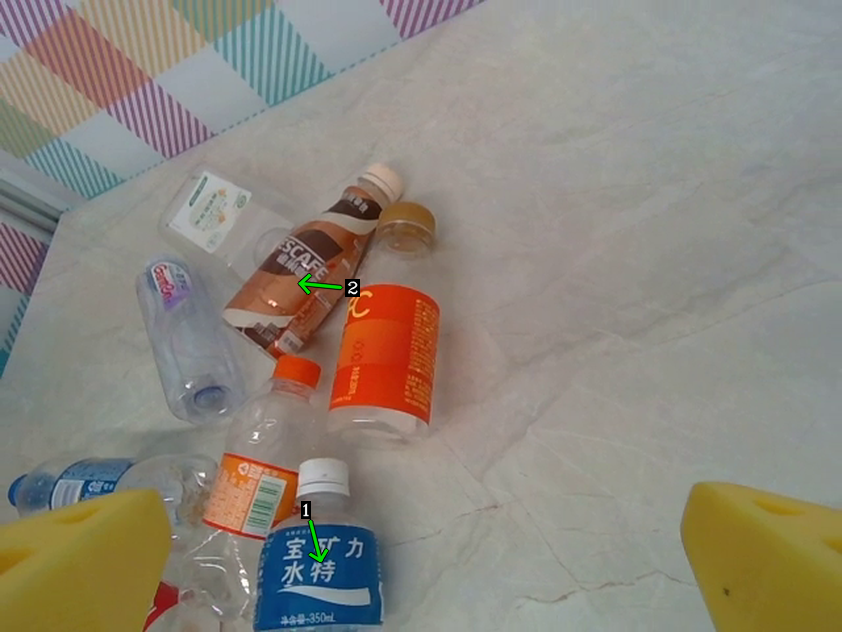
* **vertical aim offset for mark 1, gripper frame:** 0.151 metres down
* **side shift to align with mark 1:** 0.049 metres to the left
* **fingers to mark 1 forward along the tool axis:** 0.110 metres
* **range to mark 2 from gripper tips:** 0.278 metres
